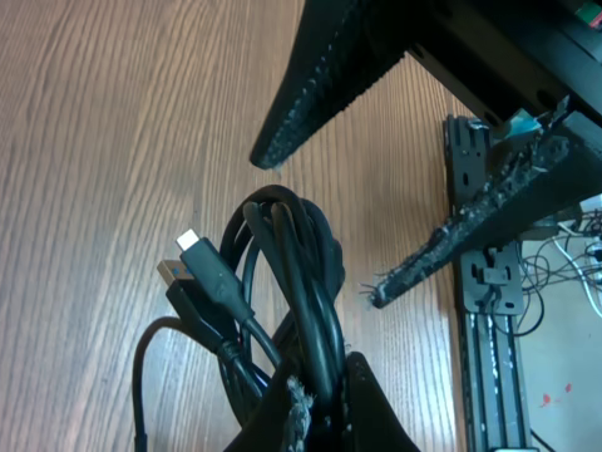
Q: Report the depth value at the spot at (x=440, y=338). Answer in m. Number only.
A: 0.428
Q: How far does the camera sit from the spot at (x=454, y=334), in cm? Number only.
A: 43.0
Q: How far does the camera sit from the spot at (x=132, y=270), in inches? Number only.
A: 16.6
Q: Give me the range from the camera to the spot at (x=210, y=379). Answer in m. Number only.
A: 0.393
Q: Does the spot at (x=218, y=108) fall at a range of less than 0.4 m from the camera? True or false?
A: False.
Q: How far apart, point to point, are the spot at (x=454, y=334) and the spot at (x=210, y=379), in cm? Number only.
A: 25.7
